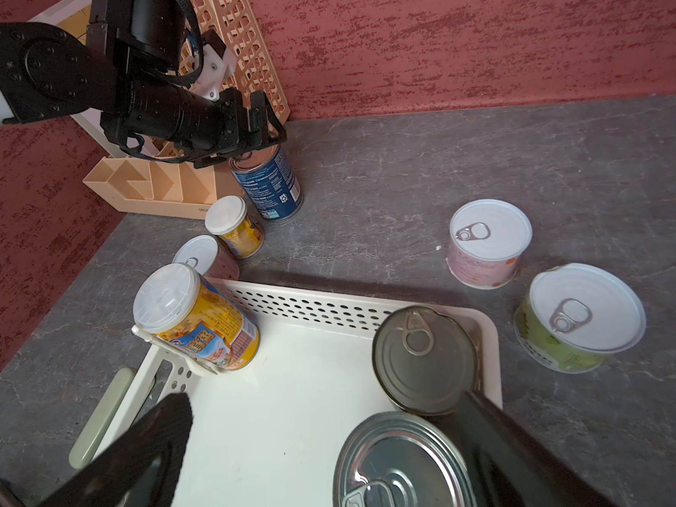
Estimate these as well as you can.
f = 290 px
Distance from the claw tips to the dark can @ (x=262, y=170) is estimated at 0.361 metres.
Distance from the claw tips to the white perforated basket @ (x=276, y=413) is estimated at 0.264 metres.
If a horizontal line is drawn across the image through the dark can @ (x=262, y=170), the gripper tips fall below it.
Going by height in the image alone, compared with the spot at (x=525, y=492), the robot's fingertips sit higher.
